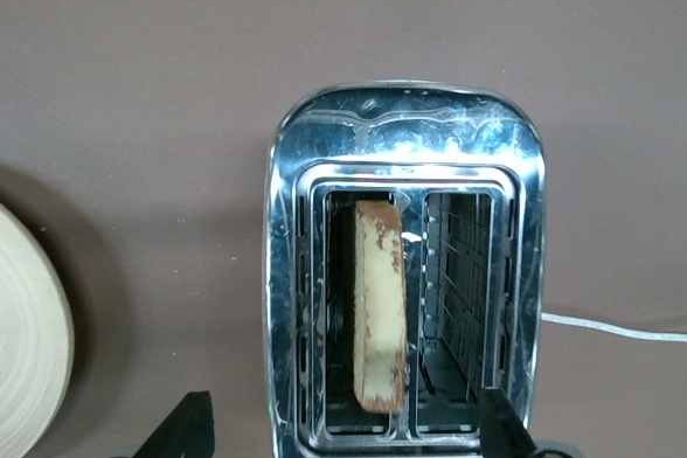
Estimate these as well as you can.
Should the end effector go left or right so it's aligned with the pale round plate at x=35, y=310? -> left
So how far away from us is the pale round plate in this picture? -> ~38 cm
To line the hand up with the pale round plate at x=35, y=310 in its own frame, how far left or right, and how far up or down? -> 28 cm to the left, 3 cm down
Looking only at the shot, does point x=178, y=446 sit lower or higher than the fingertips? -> lower
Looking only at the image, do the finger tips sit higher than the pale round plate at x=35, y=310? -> no
